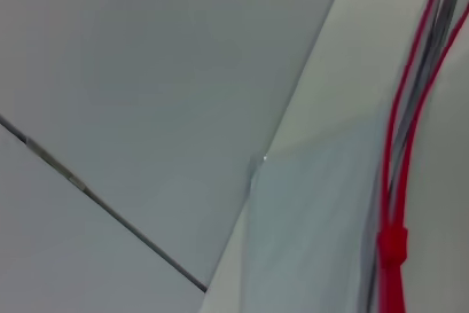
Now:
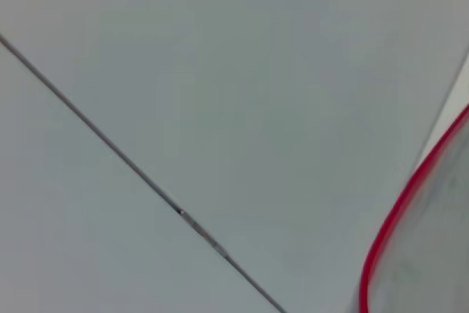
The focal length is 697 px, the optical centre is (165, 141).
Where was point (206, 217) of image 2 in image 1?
[59, 144]
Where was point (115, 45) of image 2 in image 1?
out of view
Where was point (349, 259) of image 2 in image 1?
[228, 185]
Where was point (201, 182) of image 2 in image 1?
[50, 104]
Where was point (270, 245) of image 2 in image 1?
[137, 175]
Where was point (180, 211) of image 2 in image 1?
[24, 139]
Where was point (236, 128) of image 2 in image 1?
[92, 38]
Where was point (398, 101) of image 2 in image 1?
[281, 8]
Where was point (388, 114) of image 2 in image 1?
[269, 22]
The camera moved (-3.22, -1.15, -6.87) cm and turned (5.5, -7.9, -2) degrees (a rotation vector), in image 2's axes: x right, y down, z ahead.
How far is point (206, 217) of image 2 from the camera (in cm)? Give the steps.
In image 1: (59, 144)
Lens distortion: small
Corrected for the turn = (59, 144) rotated by (-5.5, 7.9, 2) degrees = (154, 209)
Disparity in x = 154 - 206 = -52 px
Pixels from centre = 154 - 165 = -11 px
Depth = (focal length * move right - pixels from centre * move ahead) / disparity = (697 * (-3.22) - (-11) * (-6.87)) / (-52) = (-2244.34 - 75.57) / (-52) = -2319.91 / (-52) = 44.6 cm
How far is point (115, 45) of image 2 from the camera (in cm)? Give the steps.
In image 1: out of view, so can't triangulate
Depth: about 40.7 cm
